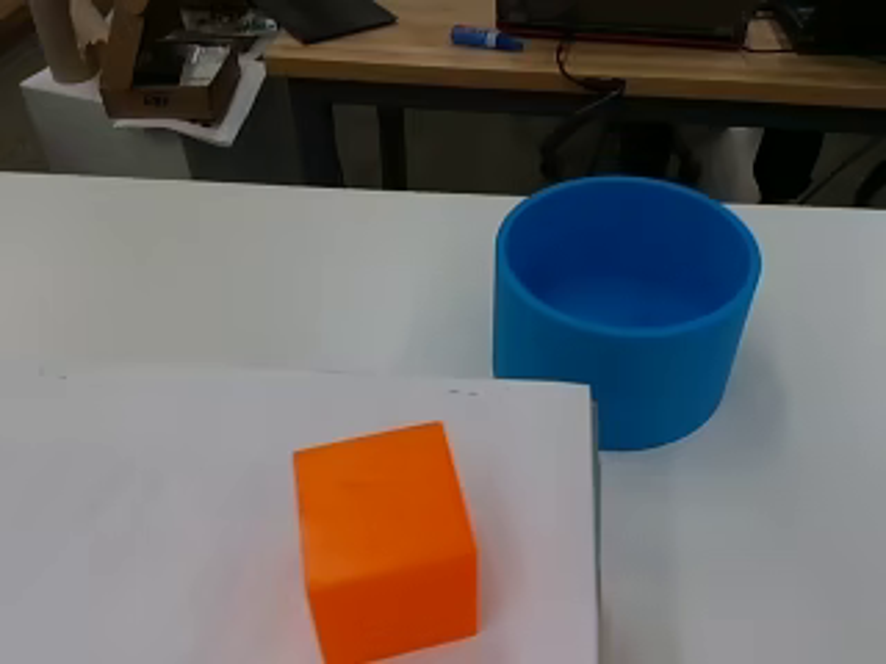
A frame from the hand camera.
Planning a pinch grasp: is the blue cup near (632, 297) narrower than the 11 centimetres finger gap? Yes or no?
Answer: No
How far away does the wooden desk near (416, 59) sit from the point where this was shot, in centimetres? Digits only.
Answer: 122.0
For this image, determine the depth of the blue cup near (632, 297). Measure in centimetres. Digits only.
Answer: 64.1
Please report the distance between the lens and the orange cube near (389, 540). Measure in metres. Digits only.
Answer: 0.247
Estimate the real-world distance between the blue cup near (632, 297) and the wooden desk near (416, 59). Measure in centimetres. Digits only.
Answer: 71.1
